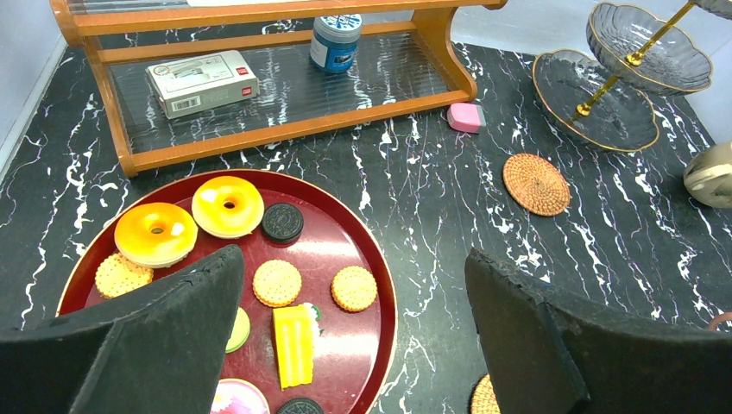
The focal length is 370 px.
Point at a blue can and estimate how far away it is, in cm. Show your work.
Pixel: (337, 29)
Edge pixels: (312, 38), (357, 45)
Size in pixels = √((357 - 312)² + (45 - 38)²) = 46 px
Real size ≈ 6.1 cm
Distance = focal length · real size / size in pixels = 370 · 6.1 / 46 = 49.1 cm
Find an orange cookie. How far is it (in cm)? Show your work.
Pixel: (354, 282)
Edge pixels: (331, 288), (376, 288)
Size in pixels = 376 - 331 = 45 px
Real size ≈ 4.8 cm
Distance = focal length · real size / size in pixels = 370 · 4.8 / 45 = 39.5 cm
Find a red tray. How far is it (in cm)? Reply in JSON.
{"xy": [337, 245], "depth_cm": 42.1}
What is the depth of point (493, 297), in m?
0.12
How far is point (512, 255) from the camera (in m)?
0.48
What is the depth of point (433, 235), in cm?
46.3
